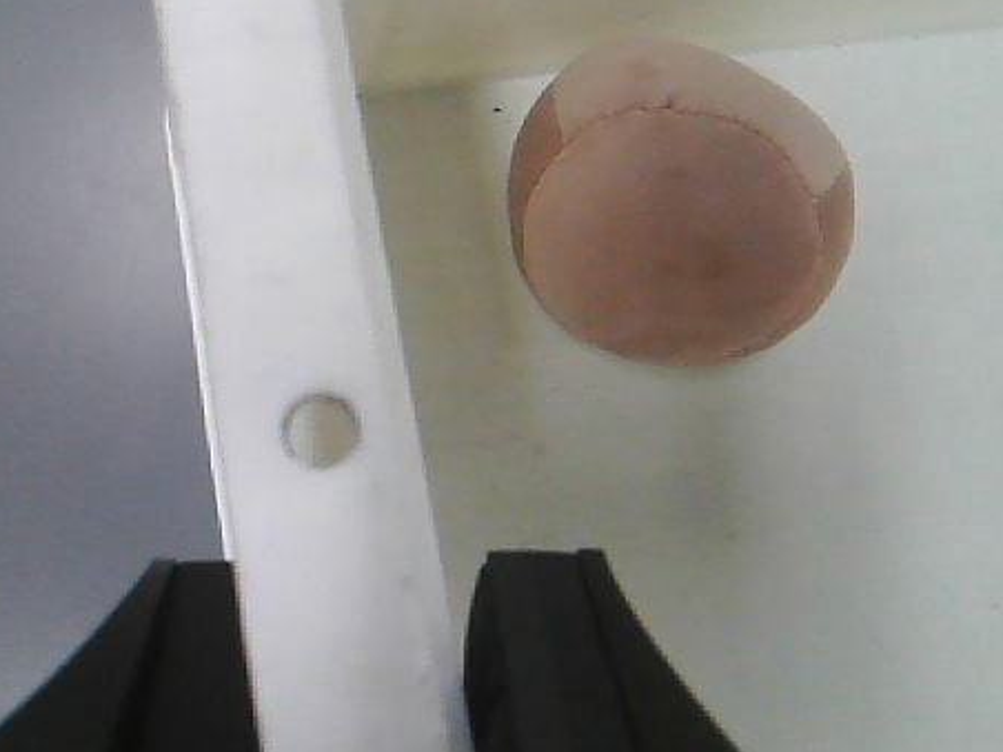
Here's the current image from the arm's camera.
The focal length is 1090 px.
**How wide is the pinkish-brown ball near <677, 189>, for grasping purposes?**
95 millimeters

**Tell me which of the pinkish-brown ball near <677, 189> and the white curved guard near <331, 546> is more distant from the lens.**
the pinkish-brown ball

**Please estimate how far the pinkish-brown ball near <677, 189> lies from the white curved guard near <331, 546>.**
226 millimeters

